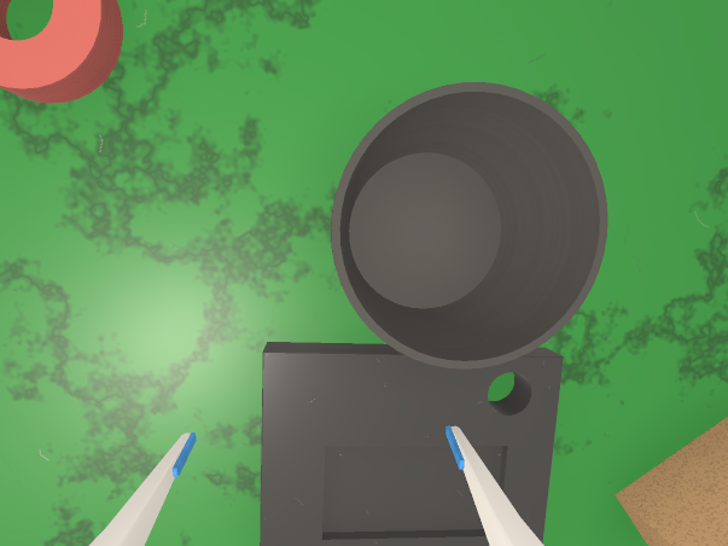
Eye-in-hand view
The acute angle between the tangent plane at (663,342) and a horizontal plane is 0°.
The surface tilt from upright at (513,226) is 14°.
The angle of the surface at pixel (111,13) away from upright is 0°.
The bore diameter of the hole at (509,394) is 0.023 m.
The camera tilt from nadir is 9°.
